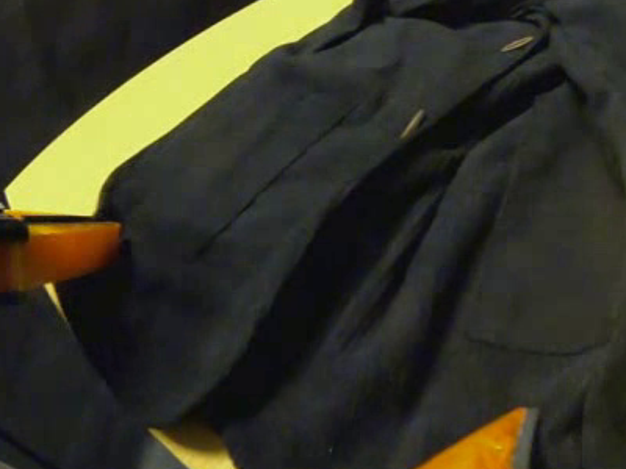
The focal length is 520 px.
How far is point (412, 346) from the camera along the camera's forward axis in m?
0.156

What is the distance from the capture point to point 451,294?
16.6 centimetres

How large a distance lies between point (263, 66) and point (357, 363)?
251 mm

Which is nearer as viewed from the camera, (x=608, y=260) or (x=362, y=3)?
(x=608, y=260)

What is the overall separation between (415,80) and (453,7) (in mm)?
109

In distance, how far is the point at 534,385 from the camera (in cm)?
13.5

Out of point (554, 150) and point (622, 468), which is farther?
point (554, 150)

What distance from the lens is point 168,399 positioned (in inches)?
7.22

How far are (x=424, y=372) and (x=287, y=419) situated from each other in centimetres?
4.9

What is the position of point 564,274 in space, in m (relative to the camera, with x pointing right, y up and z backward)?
(0.082, -0.015, -0.155)

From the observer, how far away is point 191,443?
0.599 ft

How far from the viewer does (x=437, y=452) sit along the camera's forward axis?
13.3 centimetres

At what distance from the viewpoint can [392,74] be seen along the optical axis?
0.892 ft

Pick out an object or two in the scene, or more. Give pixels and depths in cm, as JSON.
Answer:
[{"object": "jacket", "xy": [426, 222], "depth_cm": 19.1}]

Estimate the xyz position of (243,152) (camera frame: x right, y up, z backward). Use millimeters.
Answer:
(-40, 48, -272)

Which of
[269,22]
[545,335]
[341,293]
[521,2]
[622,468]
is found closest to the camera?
[622,468]

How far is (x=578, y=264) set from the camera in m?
0.155

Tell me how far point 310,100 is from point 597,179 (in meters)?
0.169
